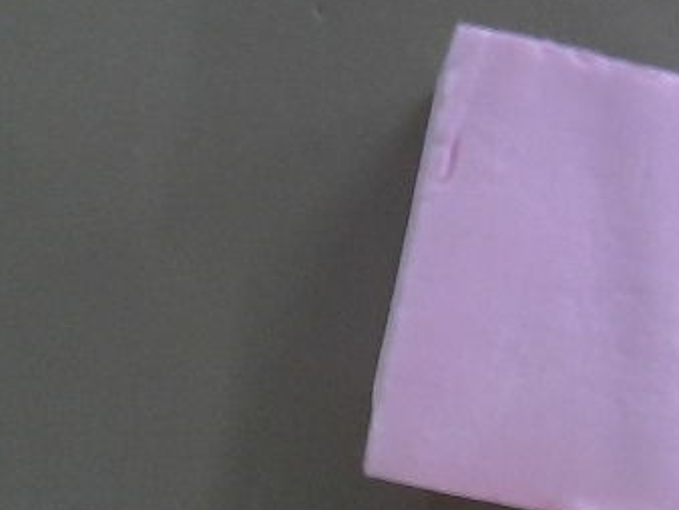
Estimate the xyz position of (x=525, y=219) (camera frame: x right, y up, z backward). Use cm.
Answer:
(2.4, 0.5, -11.7)

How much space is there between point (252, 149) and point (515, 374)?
81 millimetres

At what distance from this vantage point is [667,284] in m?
0.12

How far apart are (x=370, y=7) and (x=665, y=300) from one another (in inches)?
3.44

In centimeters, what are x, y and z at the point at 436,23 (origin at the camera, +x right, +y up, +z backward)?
(1.8, 4.3, -17.7)

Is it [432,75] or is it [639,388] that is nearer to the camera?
[639,388]

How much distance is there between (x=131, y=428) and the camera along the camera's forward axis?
0.603 feet

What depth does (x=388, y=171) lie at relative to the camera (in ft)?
0.58

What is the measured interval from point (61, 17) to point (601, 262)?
0.375 feet

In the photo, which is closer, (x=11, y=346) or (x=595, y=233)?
(x=595, y=233)

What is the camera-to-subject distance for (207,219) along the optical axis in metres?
0.18

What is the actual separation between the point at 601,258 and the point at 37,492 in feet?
0.41

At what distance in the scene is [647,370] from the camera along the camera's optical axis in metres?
0.12

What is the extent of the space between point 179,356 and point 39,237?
3.4 cm

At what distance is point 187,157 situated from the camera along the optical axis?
0.18m

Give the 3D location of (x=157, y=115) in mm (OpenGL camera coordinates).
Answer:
(-33, 26, -181)

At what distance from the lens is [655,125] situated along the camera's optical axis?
0.380 feet

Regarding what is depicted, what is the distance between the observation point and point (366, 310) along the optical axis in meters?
0.18

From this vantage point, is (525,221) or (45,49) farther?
(45,49)

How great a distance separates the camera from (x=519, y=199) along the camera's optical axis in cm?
11.7

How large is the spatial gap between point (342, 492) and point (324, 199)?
2.26 inches
